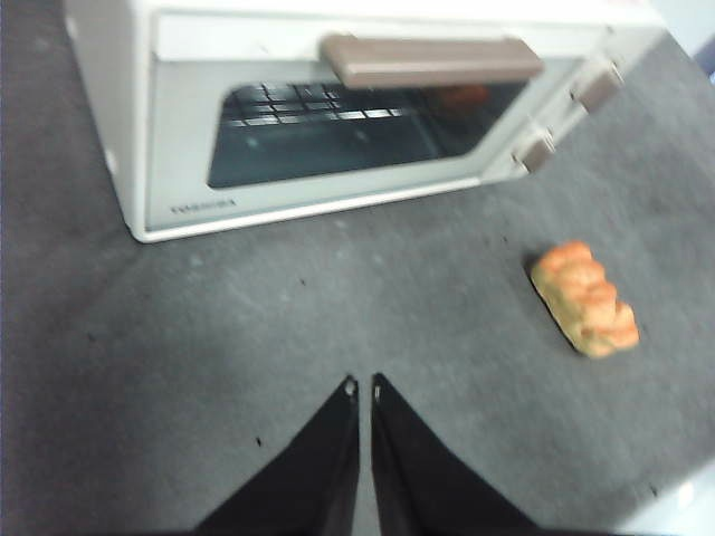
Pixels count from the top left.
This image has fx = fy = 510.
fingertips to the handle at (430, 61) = 7.0 inches
